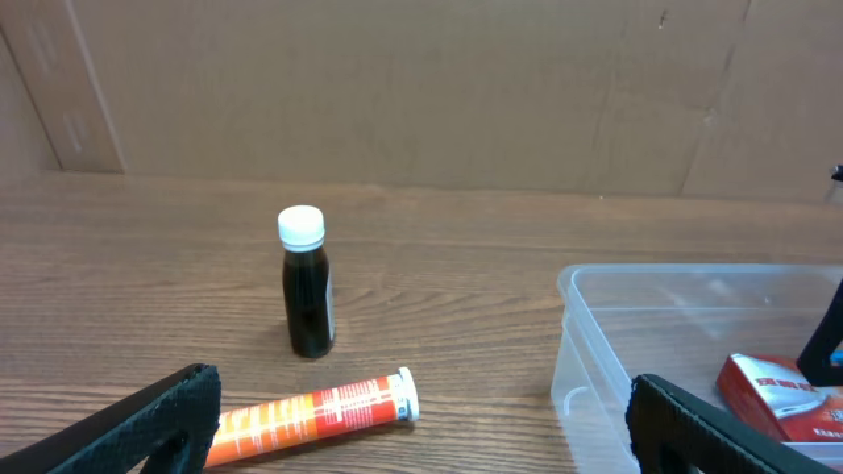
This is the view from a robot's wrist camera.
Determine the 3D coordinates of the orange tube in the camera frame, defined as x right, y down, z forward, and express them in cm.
(-9.0, 10.9, 24.6)
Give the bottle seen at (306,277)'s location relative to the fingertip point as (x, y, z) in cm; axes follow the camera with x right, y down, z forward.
(-7.9, -0.8, 19.6)
